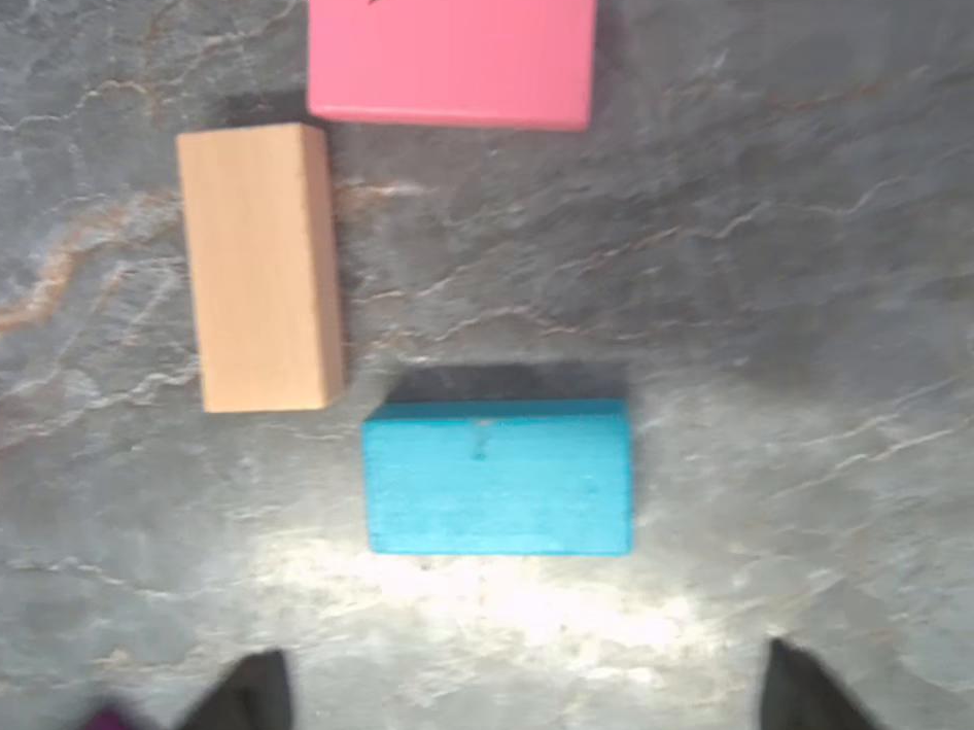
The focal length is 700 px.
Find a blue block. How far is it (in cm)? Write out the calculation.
Pixel: (483, 479)
Edges: (365, 482), (631, 477)
Size in the image = √((631 − 365)² + (482 − 477)²) = 266 px
Actual size ≈ 5.9 cm
Depth = focal length × actual size / size in the image = 700 × 5.9 / 266 = 15.5 cm
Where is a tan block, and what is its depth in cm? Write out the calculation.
Pixel: (256, 174)
Edges: (190, 276), (336, 262)
Size in the image = √((336 − 190)² + (276 − 262)²) = 147 px
Actual size ≈ 3.2 cm
Depth = focal length × actual size / size in the image = 700 × 3.2 / 147 = 15.2 cm
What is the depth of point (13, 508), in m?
0.185
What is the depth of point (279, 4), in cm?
16.3
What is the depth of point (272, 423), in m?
0.173
